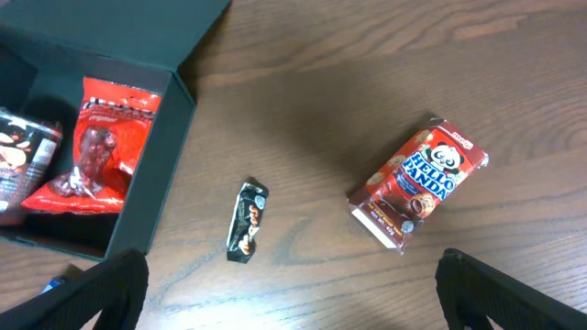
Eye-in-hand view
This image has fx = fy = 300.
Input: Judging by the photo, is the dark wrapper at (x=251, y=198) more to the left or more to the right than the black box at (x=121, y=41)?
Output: right
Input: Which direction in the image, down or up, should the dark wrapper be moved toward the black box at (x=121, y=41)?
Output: up
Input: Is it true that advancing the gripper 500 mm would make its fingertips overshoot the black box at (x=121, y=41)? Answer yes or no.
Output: yes
